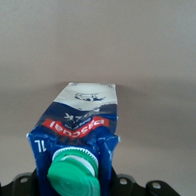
**How far does the camera sit from the milk near (77,131), in cm?**
The camera is 13.3 centimeters from the milk near (77,131).

**Please identify which of the surface at (130,128) and the surface at (186,41) is nearest the camera.**
Pretty sure it's the surface at (186,41).

**Please report the distance between the lens and the surface at (141,53). Measure in cm.**
Its depth is about 30.9 centimeters.

**What depth would a depth sensor at the camera report for the surface at (86,52), in cm?**
The surface at (86,52) sits about 30.8 centimeters away.

**At what distance from the camera does the surface at (86,104) appear, in cm?**
Maybe 19.8 centimeters.

**How much distance separates the camera from the surface at (77,115), in cm?**
That's 16.4 centimeters.

**Any idea how far the surface at (86,52) is from the milk near (77,131), in cm?**
My estimate is 20.3 centimeters.

